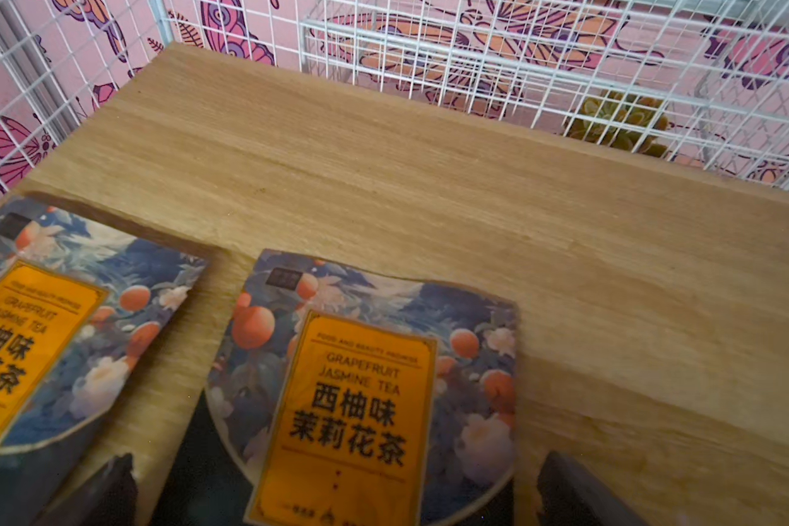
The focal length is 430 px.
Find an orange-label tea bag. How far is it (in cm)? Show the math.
Pixel: (343, 478)
Endpoints: (276, 413), (424, 458)
Apparent size = √((424 − 276)² + (458 − 413)²) = 155 px
Physical size ≈ 3.7 cm
Distance = focal length × physical size ÷ apparent size = 430 × 3.7 ÷ 155 = 10.3 cm
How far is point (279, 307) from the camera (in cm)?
12.5
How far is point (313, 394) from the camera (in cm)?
10.9
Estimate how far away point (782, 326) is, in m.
0.126
